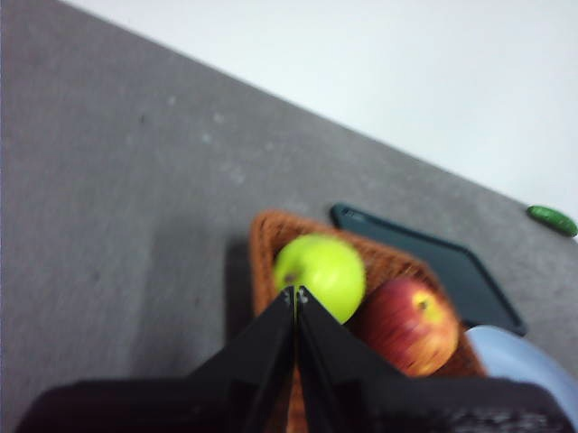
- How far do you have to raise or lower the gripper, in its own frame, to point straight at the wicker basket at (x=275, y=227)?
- down: 5.6 cm
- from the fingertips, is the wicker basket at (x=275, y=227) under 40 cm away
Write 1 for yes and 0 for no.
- 1
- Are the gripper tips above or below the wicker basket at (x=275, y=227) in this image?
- below
